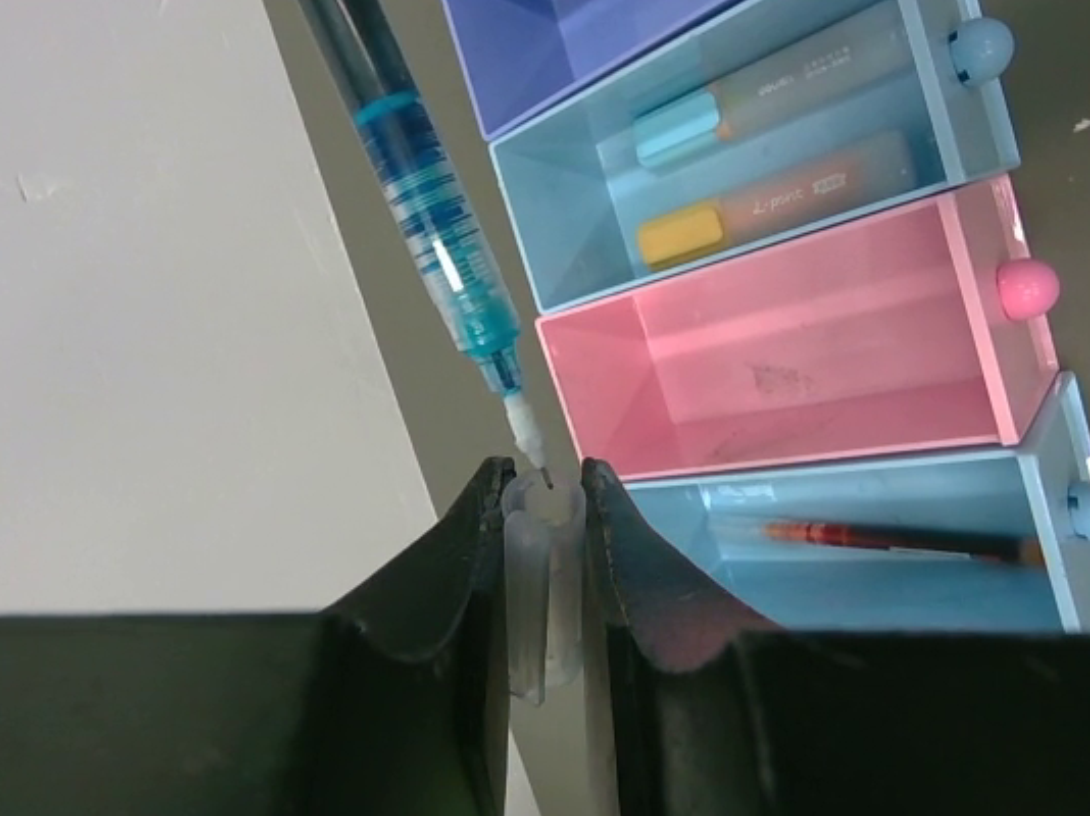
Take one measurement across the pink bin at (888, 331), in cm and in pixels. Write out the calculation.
True span ≈ 18.2 cm
Opposite edges: (577, 441), (1057, 294)
Apparent span = √((1057 − 577)² + (441 − 294)²) = 502 px
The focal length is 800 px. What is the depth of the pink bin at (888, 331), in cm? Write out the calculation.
Depth = focal length × true span / apparent span = 800 × 18.2 / 502 = 29.0 cm
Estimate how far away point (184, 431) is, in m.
0.435
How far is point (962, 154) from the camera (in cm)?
21.6
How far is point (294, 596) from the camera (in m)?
0.461
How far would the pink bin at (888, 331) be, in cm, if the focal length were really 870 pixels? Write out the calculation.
Depth = focal length × true span / apparent span = 870 × 18.2 / 502 = 31.5 cm
